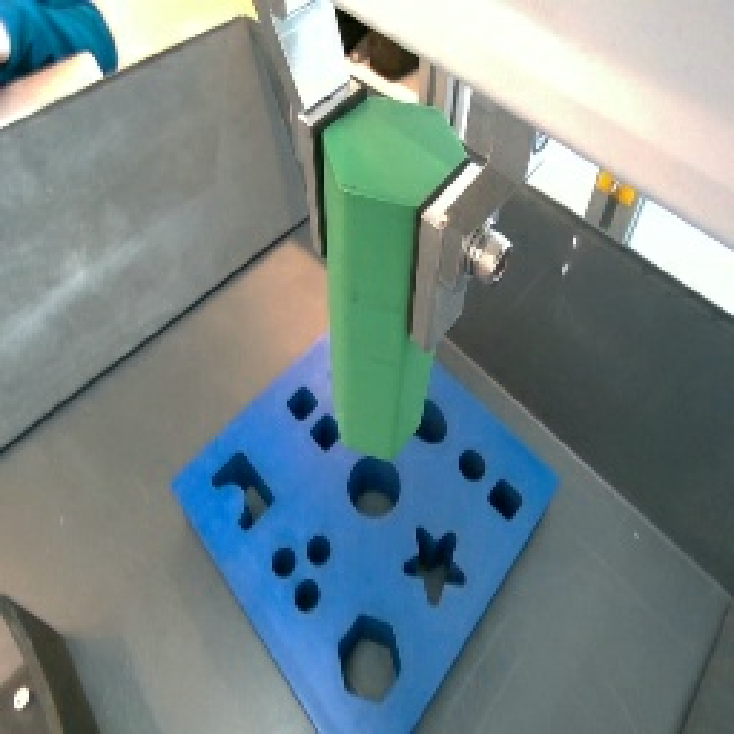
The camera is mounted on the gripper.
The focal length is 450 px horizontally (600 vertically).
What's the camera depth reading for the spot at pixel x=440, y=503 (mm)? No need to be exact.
351
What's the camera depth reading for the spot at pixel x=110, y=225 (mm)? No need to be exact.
484
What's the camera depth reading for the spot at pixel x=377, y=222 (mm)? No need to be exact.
115
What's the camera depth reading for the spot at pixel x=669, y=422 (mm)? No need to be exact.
351
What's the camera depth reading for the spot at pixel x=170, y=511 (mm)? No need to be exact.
404
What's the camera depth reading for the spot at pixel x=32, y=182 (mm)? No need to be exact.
449
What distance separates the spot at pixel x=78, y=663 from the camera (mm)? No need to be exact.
345
